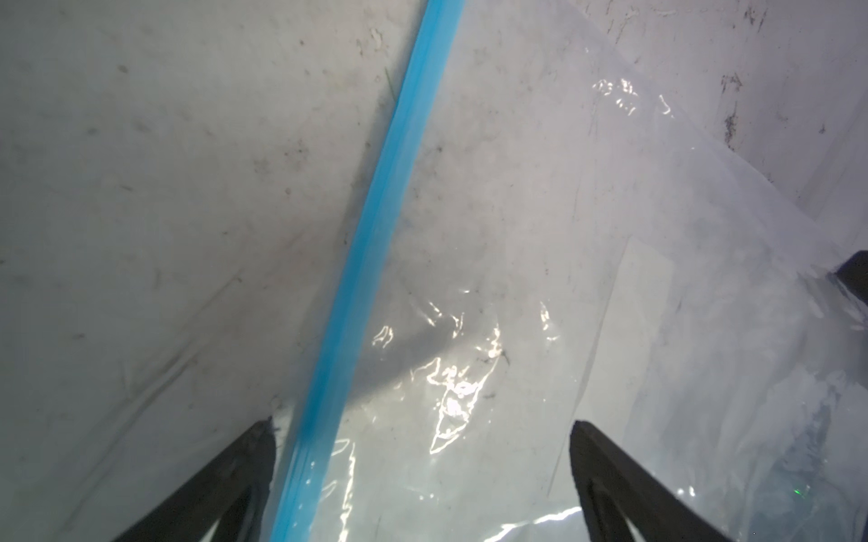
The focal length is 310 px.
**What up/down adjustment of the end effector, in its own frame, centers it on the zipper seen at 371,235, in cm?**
It's 5 centimetres up in the gripper's frame.

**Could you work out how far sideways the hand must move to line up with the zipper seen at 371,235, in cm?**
2 centimetres to the left or so.

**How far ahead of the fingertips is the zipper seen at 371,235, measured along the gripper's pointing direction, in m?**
It's 0.04 metres.

